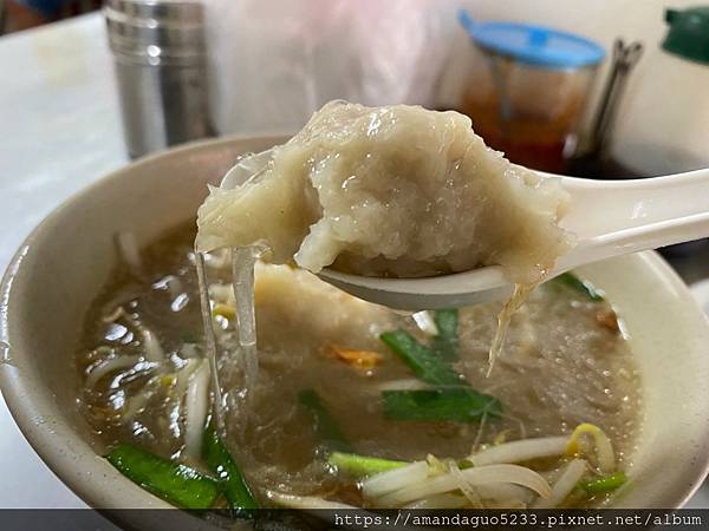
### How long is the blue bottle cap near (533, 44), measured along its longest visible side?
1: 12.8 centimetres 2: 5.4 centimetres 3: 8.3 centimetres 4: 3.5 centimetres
3

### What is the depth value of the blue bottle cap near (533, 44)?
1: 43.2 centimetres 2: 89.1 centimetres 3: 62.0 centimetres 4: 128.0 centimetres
3

